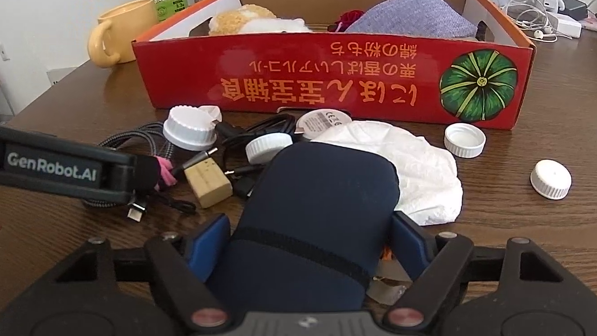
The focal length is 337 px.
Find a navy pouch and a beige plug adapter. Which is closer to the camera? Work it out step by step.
Navy pouch: pixel (322, 211), depth ≈ 12.6 cm
Beige plug adapter: pixel (209, 182), depth ≈ 19.3 cm
Comparison: 12.6 < 19.3
Answer: navy pouch
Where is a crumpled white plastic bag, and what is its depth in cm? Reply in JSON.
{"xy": [422, 171], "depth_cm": 18.7}
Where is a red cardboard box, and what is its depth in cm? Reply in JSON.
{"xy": [336, 85], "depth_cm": 24.3}
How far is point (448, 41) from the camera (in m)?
0.20
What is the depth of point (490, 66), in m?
0.20
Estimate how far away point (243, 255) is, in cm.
11.5
